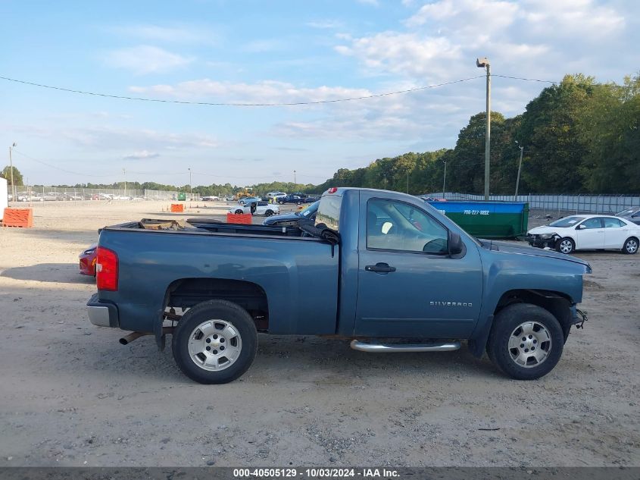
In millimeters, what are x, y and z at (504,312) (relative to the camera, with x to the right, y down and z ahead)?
(1913, 753, 5461)

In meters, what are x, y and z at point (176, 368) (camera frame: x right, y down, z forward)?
(-1.54, 1.38, 5.67)

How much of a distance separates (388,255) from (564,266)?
1.92 m

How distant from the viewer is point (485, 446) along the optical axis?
408cm

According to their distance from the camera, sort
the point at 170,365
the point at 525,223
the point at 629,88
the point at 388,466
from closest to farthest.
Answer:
1. the point at 388,466
2. the point at 170,365
3. the point at 525,223
4. the point at 629,88

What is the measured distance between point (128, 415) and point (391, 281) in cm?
266

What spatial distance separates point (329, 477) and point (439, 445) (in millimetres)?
993

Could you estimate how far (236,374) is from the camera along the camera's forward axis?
516 centimetres

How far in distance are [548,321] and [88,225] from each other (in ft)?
89.4

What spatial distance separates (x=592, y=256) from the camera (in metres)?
17.3

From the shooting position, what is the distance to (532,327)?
215 inches

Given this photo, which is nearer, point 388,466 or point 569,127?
point 388,466

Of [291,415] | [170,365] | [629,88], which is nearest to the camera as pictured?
[291,415]

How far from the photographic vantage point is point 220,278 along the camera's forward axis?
5098mm

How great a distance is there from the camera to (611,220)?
1825cm

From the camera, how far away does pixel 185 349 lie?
5.06 meters

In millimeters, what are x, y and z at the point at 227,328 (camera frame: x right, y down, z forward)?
(-895, 858, 5109)

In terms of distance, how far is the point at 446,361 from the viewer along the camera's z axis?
6.16m

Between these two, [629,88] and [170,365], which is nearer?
[170,365]

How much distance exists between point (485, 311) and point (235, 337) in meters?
2.52

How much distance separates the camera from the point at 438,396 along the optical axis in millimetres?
5066

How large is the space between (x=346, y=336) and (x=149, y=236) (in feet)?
7.14

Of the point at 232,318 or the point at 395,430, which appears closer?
the point at 395,430
